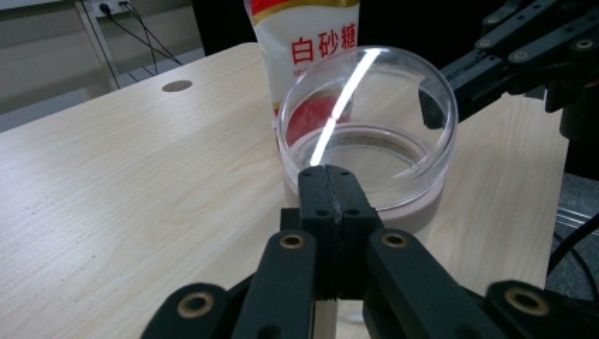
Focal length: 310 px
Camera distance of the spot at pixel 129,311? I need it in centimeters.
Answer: 19.4 cm
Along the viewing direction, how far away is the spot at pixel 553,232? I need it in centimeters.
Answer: 22.4 cm
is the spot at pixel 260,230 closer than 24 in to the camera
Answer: yes
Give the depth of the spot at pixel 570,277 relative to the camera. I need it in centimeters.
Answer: 83.5 cm
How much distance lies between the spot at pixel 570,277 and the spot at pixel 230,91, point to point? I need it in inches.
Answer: 39.8 in
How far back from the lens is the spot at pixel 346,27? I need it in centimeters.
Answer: 26.3 cm
